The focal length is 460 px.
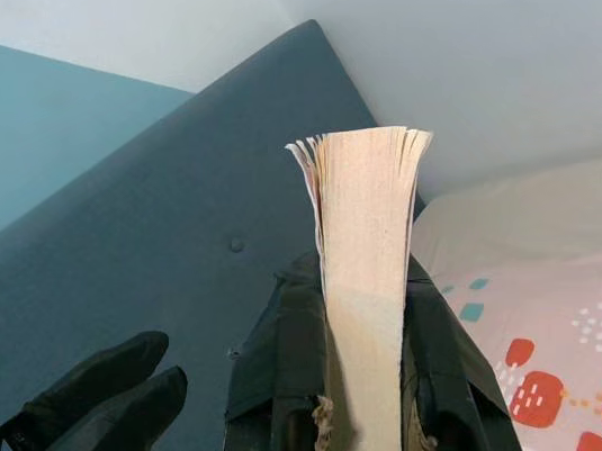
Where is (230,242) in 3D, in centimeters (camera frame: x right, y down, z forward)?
(-10.6, 2.4, 68.0)

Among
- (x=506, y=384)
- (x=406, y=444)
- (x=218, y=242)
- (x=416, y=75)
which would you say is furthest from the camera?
(x=416, y=75)

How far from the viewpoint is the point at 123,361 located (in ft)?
0.758

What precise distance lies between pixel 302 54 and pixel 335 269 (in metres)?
0.811

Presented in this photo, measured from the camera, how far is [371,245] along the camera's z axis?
8.6 cm

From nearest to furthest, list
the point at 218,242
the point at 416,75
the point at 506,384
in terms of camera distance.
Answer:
the point at 506,384
the point at 218,242
the point at 416,75

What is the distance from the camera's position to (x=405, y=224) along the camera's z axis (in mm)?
86

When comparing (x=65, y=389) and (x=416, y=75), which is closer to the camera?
(x=65, y=389)

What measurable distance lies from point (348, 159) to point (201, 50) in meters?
0.769

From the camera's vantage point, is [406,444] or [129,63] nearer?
[406,444]

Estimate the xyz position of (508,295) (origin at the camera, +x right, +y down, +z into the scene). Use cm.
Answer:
(20.4, 6.9, 45.2)

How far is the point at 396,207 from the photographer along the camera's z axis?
8.7cm

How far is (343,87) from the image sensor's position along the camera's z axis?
0.887m

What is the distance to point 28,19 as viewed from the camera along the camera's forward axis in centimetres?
61.9

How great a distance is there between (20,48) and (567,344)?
0.726 m

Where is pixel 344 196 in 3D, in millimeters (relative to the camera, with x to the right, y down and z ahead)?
(9, -6, 92)

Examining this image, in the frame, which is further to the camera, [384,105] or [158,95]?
[384,105]

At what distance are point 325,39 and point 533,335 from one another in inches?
26.72

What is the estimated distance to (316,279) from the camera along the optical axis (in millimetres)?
95

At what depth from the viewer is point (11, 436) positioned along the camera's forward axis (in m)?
0.176

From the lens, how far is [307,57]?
0.837 metres

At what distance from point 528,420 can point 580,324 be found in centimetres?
9.7
